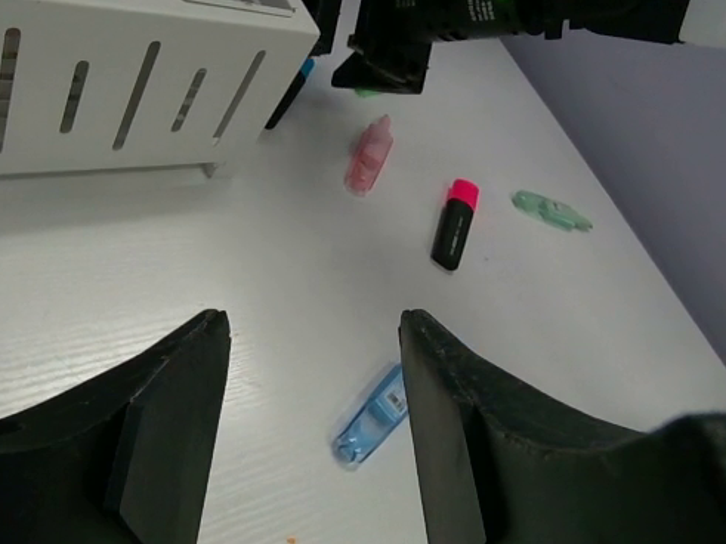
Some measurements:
Operator: Please report the distance between the lens and the pale green pen at pixel [552, 210]. Reply in plain English.
Robot: Depth: 0.622 m.
Operator: Looking at this photo, what's the depth of the blue pen at pixel [373, 419]? Reply in plain English.
Robot: Maybe 0.351 m.
Operator: At what distance from the camera does the surface at [169, 235] appear? Reply in plain English.
Robot: Depth: 0.348 m.
Operator: The surface at [670, 130] and the surface at [99, 306]: which of them is farther from the lens? Reply in plain English.
Robot: The surface at [670, 130] is further.
Operator: Depth estimate for the surface at [413, 114], please. Reply in plain English.
Robot: Its depth is about 0.586 m.
Operator: which of the surface at [475, 518] and the surface at [454, 231] does the camera see from farther away
Reply in plain English.
Robot: The surface at [454, 231] is further.
Operator: Kindly provide the distance between the pale green pen at pixel [552, 210] and the blue pen at pixel [373, 419]. Reply in plain English.
Robot: Approximately 0.367 m.
Operator: Estimate the distance from the camera to the surface at [222, 237]. Reply in plain English.
Robot: I'd estimate 0.370 m.
